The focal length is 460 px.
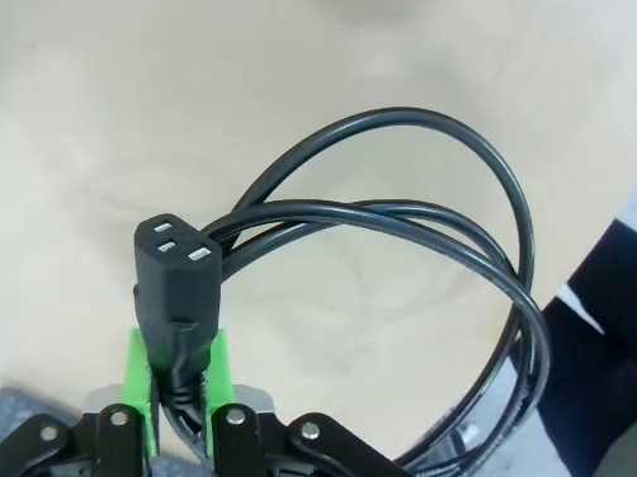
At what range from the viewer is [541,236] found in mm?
282

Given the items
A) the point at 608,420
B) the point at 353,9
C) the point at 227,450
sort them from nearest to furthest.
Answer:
1. the point at 227,450
2. the point at 353,9
3. the point at 608,420

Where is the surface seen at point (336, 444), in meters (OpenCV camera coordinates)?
(0.004, 0.043, 0.090)

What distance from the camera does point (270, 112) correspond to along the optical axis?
22.5 cm

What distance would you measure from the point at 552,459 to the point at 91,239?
2.475 metres

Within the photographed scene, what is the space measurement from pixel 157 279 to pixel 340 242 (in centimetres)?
17.2

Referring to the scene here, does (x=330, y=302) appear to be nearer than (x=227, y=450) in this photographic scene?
No

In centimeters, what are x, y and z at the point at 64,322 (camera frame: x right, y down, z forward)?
(-16.4, 5.5, 26.4)

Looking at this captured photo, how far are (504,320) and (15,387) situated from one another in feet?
1.201

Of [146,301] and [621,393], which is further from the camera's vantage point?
[621,393]

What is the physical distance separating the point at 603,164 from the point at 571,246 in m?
0.062

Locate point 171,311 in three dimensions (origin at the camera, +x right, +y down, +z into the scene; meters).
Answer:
(-0.034, 0.017, 0.102)

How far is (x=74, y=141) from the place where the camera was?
0.216m

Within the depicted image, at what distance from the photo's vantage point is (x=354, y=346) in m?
0.300

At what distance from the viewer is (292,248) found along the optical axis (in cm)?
26.0

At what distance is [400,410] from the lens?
0.336 meters

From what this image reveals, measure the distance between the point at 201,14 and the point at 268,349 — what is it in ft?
0.665

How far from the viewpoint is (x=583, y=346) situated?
595 millimetres

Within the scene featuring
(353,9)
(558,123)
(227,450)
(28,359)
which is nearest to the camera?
(227,450)

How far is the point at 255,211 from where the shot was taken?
0.127 m

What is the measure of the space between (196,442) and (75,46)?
0.623 feet

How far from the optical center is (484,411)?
1656mm

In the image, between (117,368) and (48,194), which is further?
(117,368)
